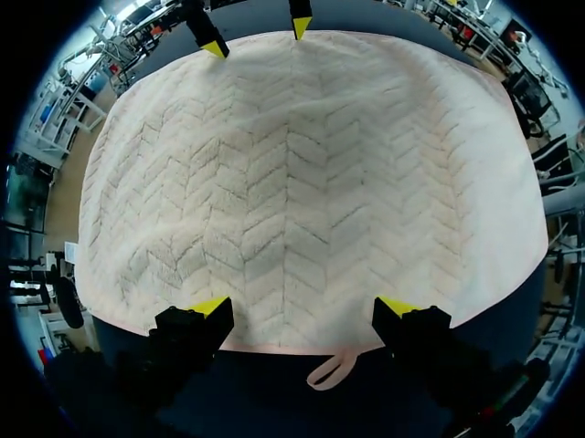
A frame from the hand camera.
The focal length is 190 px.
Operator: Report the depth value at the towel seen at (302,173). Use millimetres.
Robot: 120 mm.
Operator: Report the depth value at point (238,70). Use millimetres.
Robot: 136 mm.
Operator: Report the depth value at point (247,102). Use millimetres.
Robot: 130 mm.
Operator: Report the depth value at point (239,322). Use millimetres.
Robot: 110 mm.
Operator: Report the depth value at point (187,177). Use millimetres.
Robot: 122 mm.
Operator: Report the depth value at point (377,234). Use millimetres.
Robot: 115 mm.
